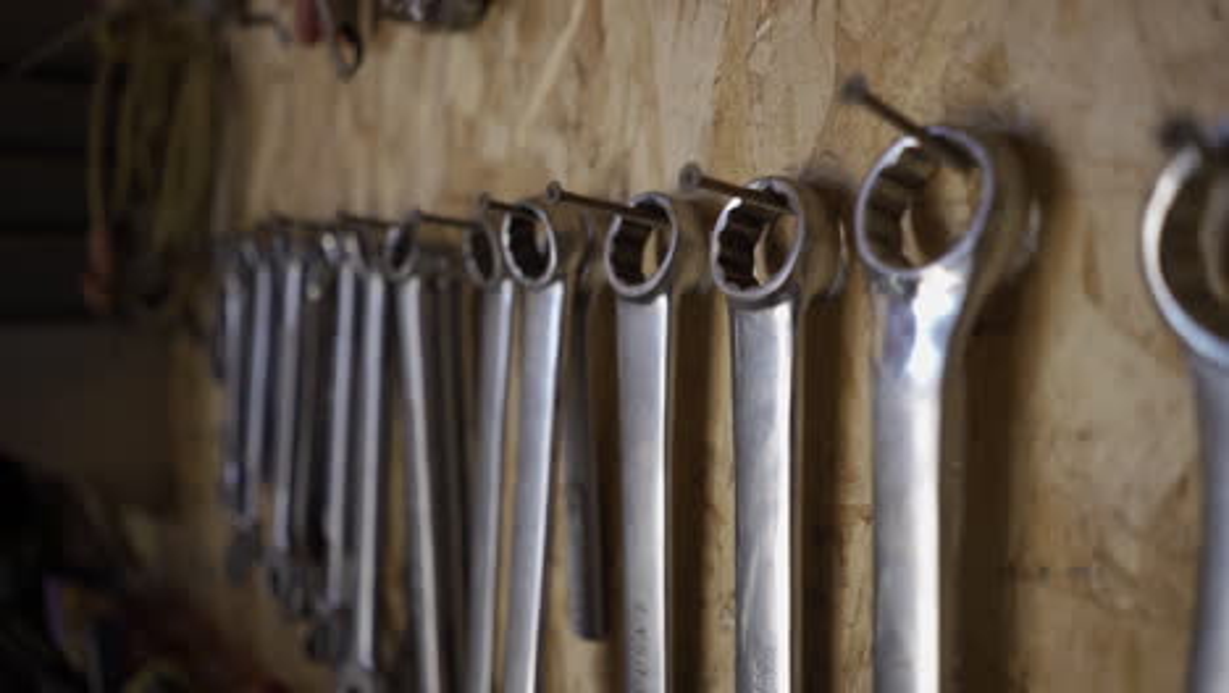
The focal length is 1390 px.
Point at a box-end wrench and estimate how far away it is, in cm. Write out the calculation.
Position in the image: (340, 450)
Edge pixels: (329, 660), (345, 229)
Apparent size = √((345 − 329)² + (660 − 229)²) = 431 px
Physical size ≈ 18.5 cm
Distance from the camera = focal length × physical size ÷ apparent size = 1390 × 18.5 ÷ 431 = 59.7 cm
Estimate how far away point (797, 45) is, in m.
0.414
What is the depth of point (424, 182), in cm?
57.2
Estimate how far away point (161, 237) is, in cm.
78.1
